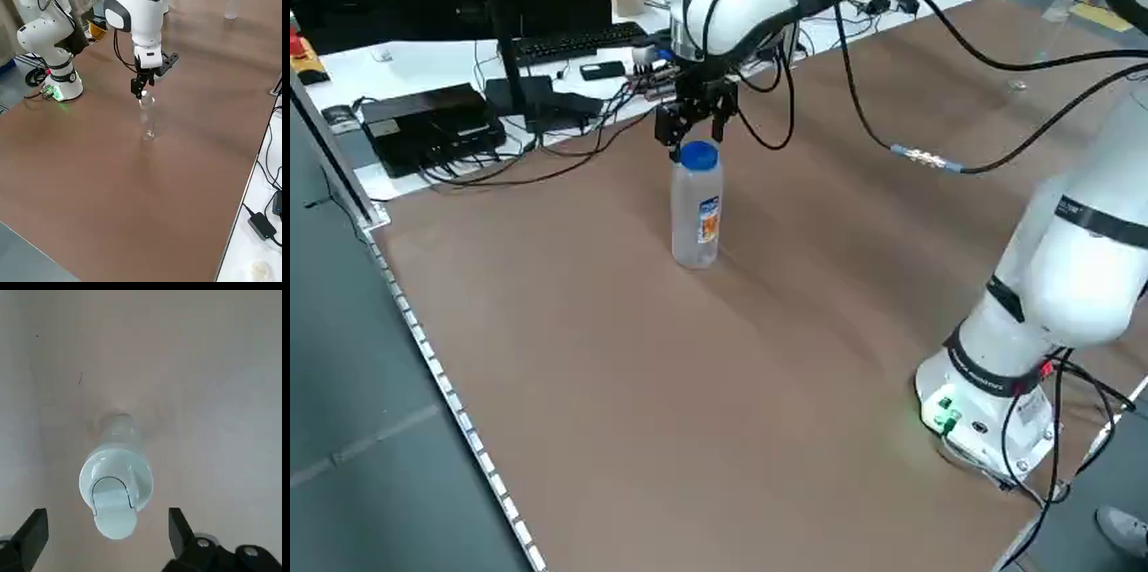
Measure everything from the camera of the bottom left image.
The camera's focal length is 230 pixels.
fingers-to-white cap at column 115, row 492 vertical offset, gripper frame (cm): 1.5 up
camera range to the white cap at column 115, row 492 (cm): 14.9
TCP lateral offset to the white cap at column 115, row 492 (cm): 0.4 to the right
